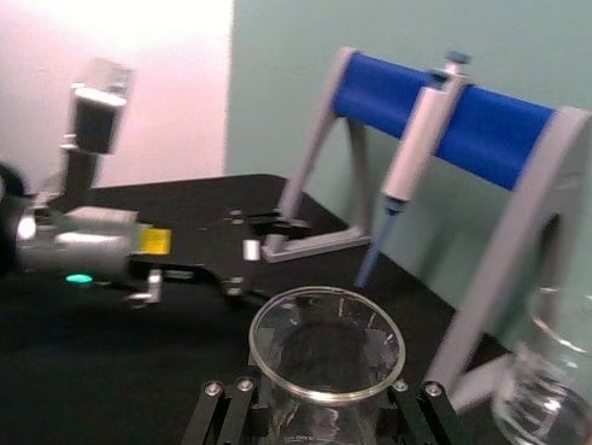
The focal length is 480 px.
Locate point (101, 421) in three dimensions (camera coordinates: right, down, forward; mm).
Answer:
(-151, 155, 376)

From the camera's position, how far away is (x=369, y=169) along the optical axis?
2.124 ft

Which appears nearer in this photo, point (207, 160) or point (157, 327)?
point (157, 327)

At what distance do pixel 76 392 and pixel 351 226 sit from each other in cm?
45.5

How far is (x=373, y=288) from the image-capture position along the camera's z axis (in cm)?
59.3

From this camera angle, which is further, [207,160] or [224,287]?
[207,160]

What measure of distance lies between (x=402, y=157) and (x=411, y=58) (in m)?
0.220

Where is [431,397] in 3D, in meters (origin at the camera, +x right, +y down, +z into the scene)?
(0.042, 0.055, 0.152)

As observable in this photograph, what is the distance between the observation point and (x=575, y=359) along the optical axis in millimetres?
347

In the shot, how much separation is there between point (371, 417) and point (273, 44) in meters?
0.827

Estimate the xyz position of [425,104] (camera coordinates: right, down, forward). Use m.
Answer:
(0.111, -0.102, 0.405)

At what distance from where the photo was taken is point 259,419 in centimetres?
14.8

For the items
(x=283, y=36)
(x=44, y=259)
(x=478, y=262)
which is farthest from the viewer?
(x=283, y=36)

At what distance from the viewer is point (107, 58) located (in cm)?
93.2

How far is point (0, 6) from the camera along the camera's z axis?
31.95 inches

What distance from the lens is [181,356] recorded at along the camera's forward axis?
45.0 centimetres

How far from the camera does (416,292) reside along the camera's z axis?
1.960 feet

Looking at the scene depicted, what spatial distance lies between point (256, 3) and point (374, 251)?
0.658 meters

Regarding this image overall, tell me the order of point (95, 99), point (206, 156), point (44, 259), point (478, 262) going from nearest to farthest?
point (95, 99) < point (44, 259) < point (478, 262) < point (206, 156)

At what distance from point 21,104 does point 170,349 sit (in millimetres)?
700

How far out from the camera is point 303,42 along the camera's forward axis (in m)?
0.783

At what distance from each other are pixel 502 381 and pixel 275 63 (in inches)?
26.26

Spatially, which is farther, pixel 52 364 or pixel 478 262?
pixel 478 262
